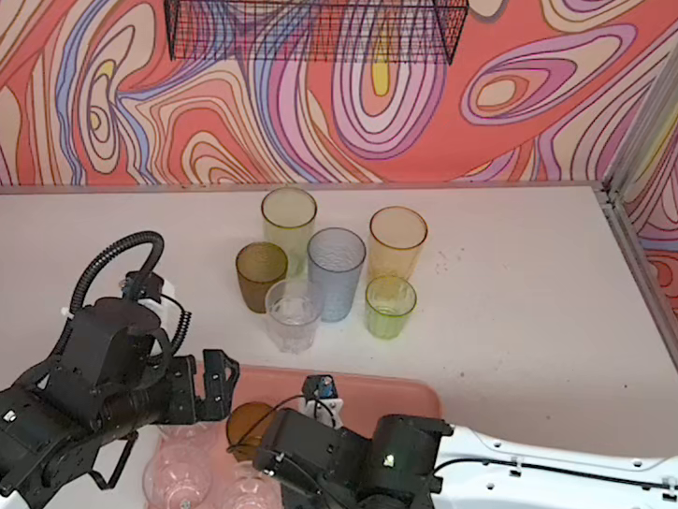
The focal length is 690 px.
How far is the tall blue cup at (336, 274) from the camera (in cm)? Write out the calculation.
Endpoints: (336, 224), (336, 323)
Actual size ≈ 15.2 cm
Size in pixels = 323 − 224 = 99 px
Distance = focal length × actual size ÷ size in pixels = 690 × 15.2 ÷ 99 = 105.9 cm
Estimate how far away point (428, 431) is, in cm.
54.6
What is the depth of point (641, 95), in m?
1.137
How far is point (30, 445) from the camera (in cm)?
48.7
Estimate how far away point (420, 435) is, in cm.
54.7
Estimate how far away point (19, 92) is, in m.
1.114
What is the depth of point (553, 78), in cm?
111.4
